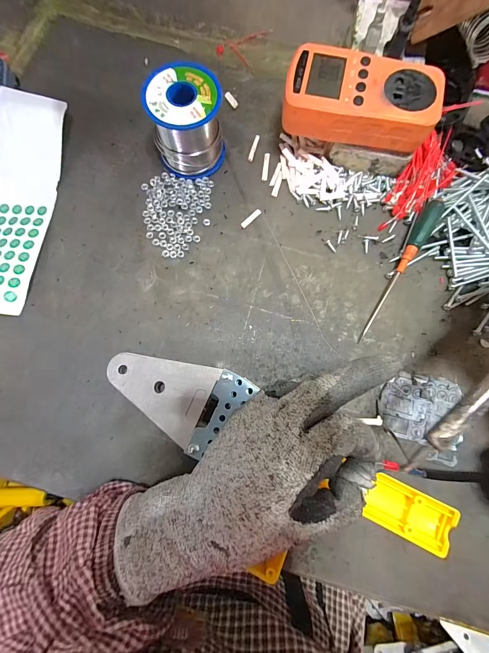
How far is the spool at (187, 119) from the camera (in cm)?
27.7
